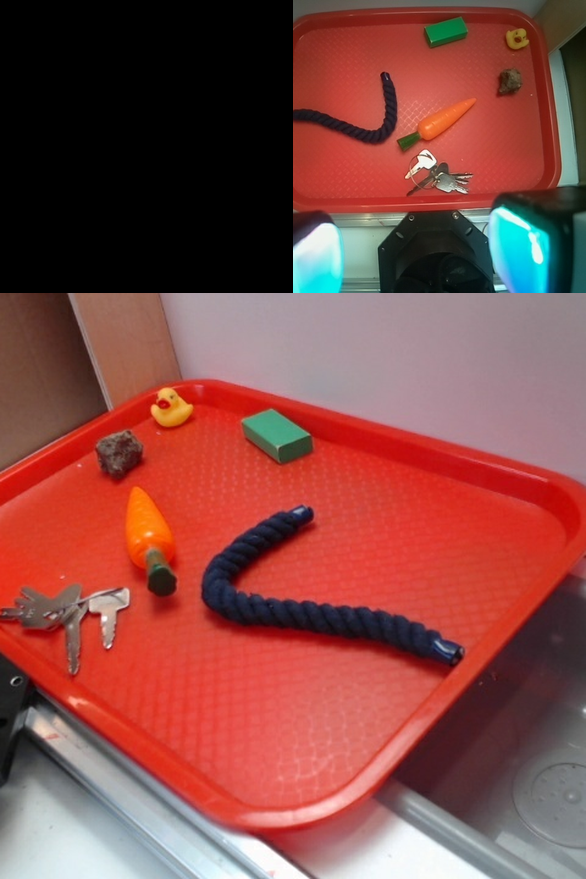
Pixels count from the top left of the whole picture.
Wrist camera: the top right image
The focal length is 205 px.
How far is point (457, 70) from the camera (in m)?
0.307
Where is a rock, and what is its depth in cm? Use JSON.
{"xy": [511, 81], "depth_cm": 28.6}
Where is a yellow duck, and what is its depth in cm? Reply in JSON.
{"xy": [516, 39], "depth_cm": 29.7}
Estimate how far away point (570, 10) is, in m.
0.236
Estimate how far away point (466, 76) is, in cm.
30.5
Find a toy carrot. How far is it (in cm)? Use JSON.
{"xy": [443, 120], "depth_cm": 28.3}
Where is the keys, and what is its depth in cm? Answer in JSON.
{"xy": [439, 177], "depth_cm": 28.7}
